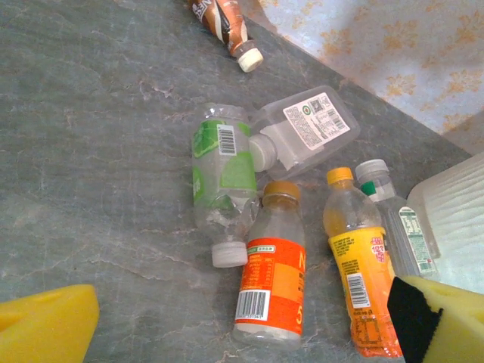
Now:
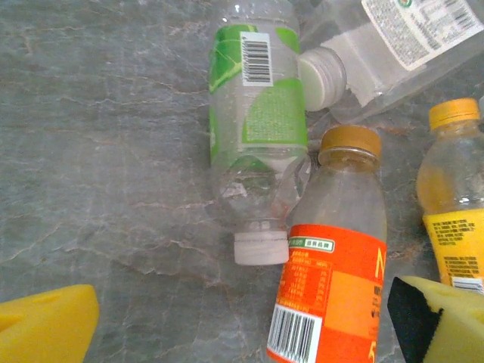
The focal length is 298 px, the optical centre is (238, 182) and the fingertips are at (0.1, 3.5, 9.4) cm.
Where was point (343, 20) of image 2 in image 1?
[273, 119]
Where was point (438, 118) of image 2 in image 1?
[331, 178]
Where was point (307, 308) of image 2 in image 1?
[261, 286]
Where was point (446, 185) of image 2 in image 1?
[338, 217]
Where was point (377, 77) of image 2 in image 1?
[294, 153]
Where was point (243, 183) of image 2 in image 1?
[220, 211]
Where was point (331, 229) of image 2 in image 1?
[273, 239]
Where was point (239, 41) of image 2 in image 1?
[216, 129]
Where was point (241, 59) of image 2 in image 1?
[218, 139]
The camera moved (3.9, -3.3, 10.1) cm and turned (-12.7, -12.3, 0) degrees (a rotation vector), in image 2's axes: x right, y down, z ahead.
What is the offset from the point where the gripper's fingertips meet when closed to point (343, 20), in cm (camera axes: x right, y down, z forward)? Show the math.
Same point in image 1: (273, 119)
Lens distortion: small, but the parallax is too slight for a reliable depth
Estimated depth ≈ 19.5 cm
Right of the camera ≈ 7.0 cm
Down from the camera ≈ -10.7 cm
From the fingertips = (right, down, depth) - fingertips = (7.0, -10.7, 19.5) - (0.1, 3.5, 9.4) = (6.9, -14.2, 10.1) cm
If I closed now, would that point be between the fingertips? no
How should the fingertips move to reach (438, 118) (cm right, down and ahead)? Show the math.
Same point in image 1: (331, 178)
Lens distortion: small
Corrected for the turn = (331, 178) rotated by (12.7, 12.3, 0) degrees = (412, 107)
Parallax in x = 412 - 438 = -26 px
Pixels from centre = 412 - 238 = 174 px
Depth = (focal length * move right - pixels from centre * move ahead) / parallax = (298 * 3.9 - 174 * 10.1) / (-26) = (1162.2 - 1757.4) / (-26) = -595.2 / (-26) = 22.9 cm
Right of the camera ≈ 15.6 cm
Down from the camera ≈ -5.0 cm
From the fingertips = (right, down, depth) - fingertips = (15.6, -5.0, 22.9) - (0.1, 3.5, 9.4) = (15.5, -8.5, 13.5) cm
If I closed now, would that point be between the fingertips? no
